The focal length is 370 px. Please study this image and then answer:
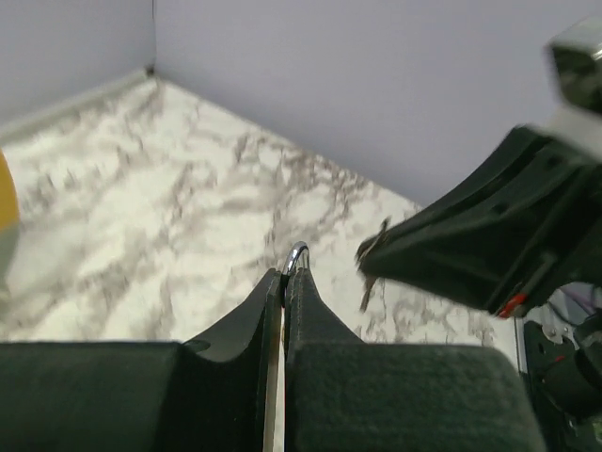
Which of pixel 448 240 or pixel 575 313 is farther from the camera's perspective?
pixel 575 313

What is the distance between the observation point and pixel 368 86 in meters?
0.60

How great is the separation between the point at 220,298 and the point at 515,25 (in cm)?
51.7

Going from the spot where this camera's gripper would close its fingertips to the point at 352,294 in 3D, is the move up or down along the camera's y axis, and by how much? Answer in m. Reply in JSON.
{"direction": "down", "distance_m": 0.061}

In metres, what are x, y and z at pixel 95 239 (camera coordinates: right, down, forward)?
(-0.233, 0.010, 0.408)

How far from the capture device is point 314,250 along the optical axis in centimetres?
49.5

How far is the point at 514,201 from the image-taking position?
0.19 m

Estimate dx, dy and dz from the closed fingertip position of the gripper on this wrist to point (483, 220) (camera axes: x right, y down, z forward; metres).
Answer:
(0.101, -0.024, 0.044)

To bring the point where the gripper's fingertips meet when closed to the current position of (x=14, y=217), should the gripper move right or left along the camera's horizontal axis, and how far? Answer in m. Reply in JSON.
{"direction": "left", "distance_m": 0.219}

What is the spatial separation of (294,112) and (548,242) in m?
0.55

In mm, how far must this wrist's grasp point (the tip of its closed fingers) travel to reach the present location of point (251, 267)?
302

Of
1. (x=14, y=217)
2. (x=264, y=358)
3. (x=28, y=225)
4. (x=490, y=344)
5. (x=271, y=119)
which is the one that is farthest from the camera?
(x=271, y=119)

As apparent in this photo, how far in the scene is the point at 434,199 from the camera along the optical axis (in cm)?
67.5

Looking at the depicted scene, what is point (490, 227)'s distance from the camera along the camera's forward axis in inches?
7.61

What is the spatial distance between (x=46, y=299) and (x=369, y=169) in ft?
1.74

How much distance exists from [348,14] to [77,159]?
438 millimetres

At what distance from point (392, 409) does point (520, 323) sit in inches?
22.92

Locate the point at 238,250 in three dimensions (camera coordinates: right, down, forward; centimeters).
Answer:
(-8.2, 2.3, 45.8)

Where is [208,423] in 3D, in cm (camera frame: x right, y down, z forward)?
(-1.0, 2.0, 3.7)

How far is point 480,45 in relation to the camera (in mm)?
513

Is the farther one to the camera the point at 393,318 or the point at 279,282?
the point at 393,318

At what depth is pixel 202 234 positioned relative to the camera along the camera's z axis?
0.46m

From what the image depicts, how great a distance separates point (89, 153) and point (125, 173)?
0.06 m

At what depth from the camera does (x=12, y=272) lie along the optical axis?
0.35 m

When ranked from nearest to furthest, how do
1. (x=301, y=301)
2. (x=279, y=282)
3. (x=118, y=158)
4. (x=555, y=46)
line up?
(x=301, y=301) < (x=279, y=282) < (x=555, y=46) < (x=118, y=158)

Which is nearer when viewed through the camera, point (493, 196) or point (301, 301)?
point (301, 301)

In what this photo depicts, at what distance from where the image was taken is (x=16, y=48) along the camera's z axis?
46.0 centimetres
